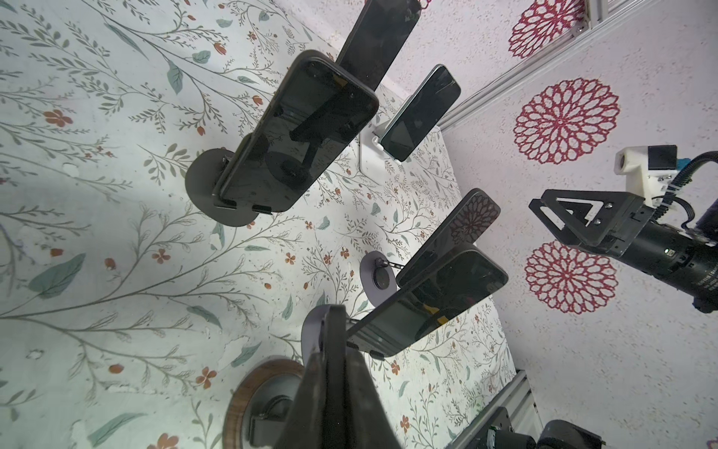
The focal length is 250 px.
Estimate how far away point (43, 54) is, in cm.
20.7
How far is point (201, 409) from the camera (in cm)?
20.3
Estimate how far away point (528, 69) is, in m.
0.711
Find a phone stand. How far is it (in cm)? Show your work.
Position in the image: (203, 178)
Edges: (203, 152), (231, 226)
Apparent size = √((231 - 203)² + (226 - 152)²) = 79 px
Real size ≈ 8.0 cm
Distance from the camera = focal length · real size / apparent size = 250 · 8.0 / 79 = 25.3 cm
